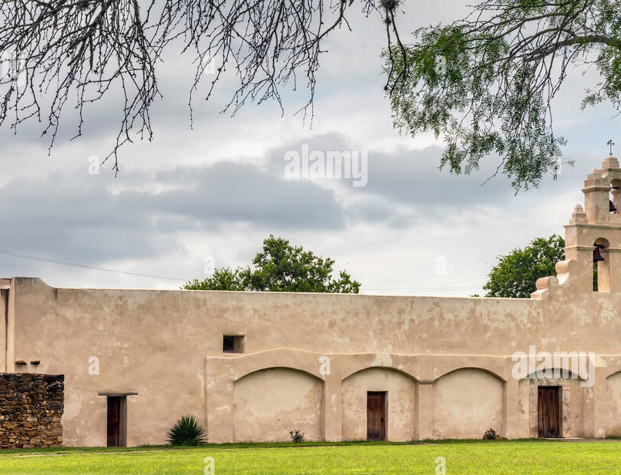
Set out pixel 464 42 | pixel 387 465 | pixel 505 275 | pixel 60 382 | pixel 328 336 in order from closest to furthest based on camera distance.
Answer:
pixel 464 42 < pixel 387 465 < pixel 60 382 < pixel 328 336 < pixel 505 275

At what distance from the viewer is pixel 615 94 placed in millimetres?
9912

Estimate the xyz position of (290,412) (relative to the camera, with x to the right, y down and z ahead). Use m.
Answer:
(-0.56, 4.79, 30.73)

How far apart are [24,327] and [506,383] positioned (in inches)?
551

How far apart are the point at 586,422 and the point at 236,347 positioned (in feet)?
36.2

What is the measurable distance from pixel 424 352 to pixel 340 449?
310 inches

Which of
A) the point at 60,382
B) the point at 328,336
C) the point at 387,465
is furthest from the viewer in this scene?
the point at 328,336

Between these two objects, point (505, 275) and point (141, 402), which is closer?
point (141, 402)

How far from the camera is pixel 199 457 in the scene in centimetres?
2138

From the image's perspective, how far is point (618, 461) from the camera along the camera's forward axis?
1912cm

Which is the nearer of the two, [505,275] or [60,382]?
[60,382]

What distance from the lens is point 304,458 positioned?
68.1 ft

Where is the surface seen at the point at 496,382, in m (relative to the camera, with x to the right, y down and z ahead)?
(5.53, 4.29, 33.17)

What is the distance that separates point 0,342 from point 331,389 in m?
8.99

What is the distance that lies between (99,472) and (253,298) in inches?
549

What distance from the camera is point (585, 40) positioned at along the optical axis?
9846mm

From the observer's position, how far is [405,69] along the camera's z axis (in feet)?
28.1

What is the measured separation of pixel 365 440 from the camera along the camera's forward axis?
31178 millimetres

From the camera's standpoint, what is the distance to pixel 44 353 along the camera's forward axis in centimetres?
2842

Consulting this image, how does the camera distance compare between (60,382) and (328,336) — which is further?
(328,336)

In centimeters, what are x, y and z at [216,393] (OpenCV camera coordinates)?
(-250, 417, 2997)

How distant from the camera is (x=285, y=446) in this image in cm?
2807

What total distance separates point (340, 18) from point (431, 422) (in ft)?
82.5
